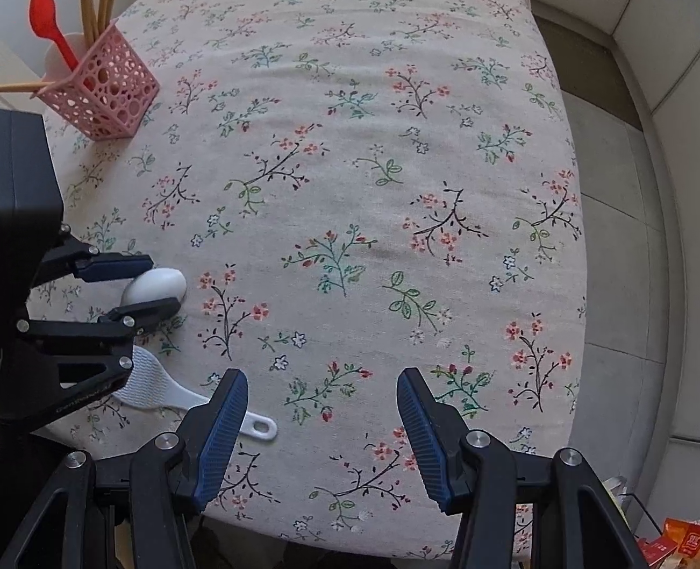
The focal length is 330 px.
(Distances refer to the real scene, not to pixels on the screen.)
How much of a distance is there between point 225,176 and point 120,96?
14.2cm

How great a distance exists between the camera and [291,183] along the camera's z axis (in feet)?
0.709

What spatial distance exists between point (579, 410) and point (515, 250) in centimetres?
46.7

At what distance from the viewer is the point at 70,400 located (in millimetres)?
97

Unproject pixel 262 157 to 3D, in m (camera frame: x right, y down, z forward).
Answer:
(-0.062, -0.093, 0.222)

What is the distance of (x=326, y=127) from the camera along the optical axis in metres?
0.224

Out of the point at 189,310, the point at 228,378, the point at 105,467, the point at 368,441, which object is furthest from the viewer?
the point at 189,310

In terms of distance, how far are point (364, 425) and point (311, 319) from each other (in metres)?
0.072

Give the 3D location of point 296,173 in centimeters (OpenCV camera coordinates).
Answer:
(-3.6, -7.7, 21.7)

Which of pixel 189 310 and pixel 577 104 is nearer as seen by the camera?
pixel 189 310

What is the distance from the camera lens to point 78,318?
206 millimetres

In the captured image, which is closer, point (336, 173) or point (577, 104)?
point (336, 173)

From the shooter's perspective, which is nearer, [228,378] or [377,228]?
[228,378]

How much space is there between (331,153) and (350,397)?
0.532ft

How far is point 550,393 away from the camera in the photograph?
0.577 feet

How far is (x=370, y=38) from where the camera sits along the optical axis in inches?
9.68

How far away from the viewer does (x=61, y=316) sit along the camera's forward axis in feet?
0.681

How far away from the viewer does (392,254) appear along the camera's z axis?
20.2 centimetres

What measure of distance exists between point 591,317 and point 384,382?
519 millimetres

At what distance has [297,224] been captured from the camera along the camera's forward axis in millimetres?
210

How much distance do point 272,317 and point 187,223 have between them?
0.096 m

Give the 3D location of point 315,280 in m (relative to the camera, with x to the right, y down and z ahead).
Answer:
(-0.021, -0.002, 0.202)

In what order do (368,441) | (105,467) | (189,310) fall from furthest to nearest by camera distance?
(189,310) > (368,441) > (105,467)
